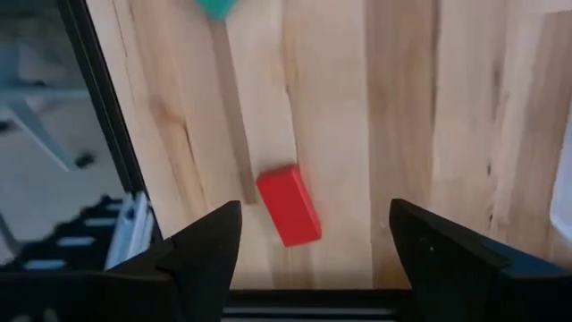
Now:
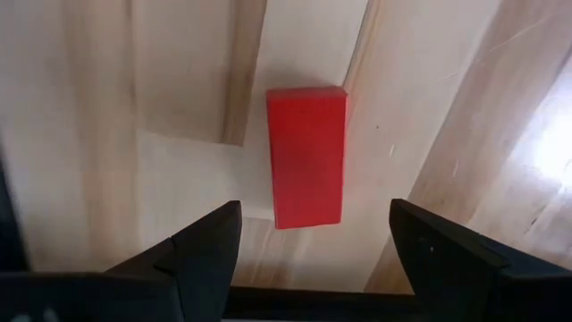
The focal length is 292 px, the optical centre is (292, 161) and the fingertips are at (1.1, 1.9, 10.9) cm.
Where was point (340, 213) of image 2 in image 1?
[318, 233]
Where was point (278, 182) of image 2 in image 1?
[275, 220]
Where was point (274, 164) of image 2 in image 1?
[270, 211]
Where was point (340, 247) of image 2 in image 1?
[340, 256]
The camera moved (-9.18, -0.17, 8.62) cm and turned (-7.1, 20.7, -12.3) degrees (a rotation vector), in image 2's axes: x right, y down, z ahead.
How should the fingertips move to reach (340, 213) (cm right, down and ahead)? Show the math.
Match in image 1: (318, 233)
Lens distortion: small
With the camera's turn undone = (318, 233) rotated by (7.1, -20.7, 12.3) degrees = (199, 190)
Parallax in x = 199 - 340 = -141 px
Pixels from centre = 199 - 292 = -93 px
Depth = (focal length * move right - pixels from centre * move ahead) / parallax = (292 * (-9.18) - (-93) * 8.62) / (-141) = (-2680.56 - (-801.66)) / (-141) = -1878.9 / (-141) = 13.3 cm
Right of the camera = (x - centre x) * depth / focal length = (340 - 292) * 13.3 / 292 = 2.2 cm
Down from the camera = (y - centre y) * depth / focal length = (213 - 161) * 13.3 / 292 = 2.4 cm
Offset = (right, down, depth) - fingertips = (2.2, 2.4, 13.3) - (1.1, 1.9, 10.9) = (1.1, 0.5, 2.4) cm
Would closing now pinch that exact spot? no
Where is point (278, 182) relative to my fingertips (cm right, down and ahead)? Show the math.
Match in image 1: (275, 220)
Lens distortion: small
With the camera's turn undone = (275, 220) rotated by (7.1, -20.7, 12.3) degrees = (154, 170)
Parallax in x = 154 - 278 = -124 px
Pixels from centre = 154 - 292 = -138 px
Depth = (focal length * move right - pixels from centre * move ahead) / parallax = (292 * (-9.18) - (-138) * 8.62) / (-124) = (-2680.56 - (-1189.56)) / (-124) = -1491 / (-124) = 12.0 cm
Right of the camera = (x - centre x) * depth / focal length = (278 - 292) * 12.0 / 292 = -0.6 cm
Down from the camera = (y - centre y) * depth / focal length = (182 - 161) * 12.0 / 292 = 0.9 cm
Offset = (right, down, depth) - fingertips = (-0.6, 0.9, 12.0) - (1.1, 1.9, 10.9) = (-1.7, -1.0, 1.1) cm
Would closing now pinch that exact spot? maybe
